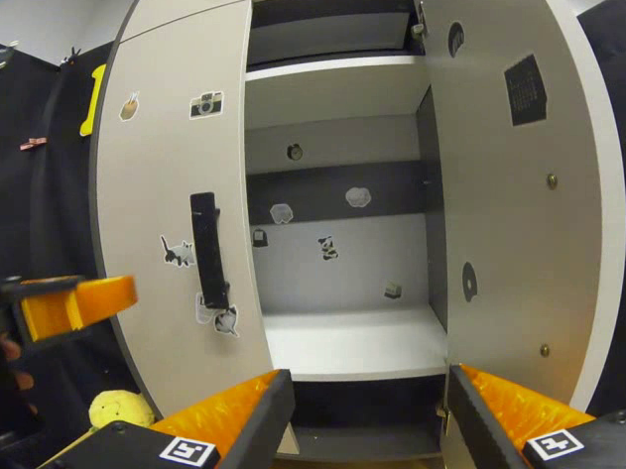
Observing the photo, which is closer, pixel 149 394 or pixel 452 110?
pixel 452 110

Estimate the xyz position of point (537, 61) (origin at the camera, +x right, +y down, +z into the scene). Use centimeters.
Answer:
(9.5, -8.9, 9.5)

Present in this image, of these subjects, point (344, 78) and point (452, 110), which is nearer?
point (452, 110)

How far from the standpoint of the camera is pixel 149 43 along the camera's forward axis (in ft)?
1.130

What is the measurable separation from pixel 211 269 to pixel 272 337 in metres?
0.220

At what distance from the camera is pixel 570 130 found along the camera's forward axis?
86 millimetres

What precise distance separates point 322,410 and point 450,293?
0.381 meters

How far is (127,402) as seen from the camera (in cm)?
57.9

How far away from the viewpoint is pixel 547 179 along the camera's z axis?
0.361ft

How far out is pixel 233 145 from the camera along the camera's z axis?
0.327 meters

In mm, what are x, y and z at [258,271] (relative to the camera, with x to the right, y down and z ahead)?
(-105, 79, 598)

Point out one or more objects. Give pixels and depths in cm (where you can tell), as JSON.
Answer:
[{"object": "shoe cabinet", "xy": [284, 164], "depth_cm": 56.1}, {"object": "yellow ball", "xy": [121, 409]}]

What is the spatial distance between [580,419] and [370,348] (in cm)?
36.8

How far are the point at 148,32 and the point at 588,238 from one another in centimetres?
57.7

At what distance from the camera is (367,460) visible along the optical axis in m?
0.370

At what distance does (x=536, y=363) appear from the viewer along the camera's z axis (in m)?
0.122

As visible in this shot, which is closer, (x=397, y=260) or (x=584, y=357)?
(x=584, y=357)

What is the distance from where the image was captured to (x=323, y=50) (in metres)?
0.517
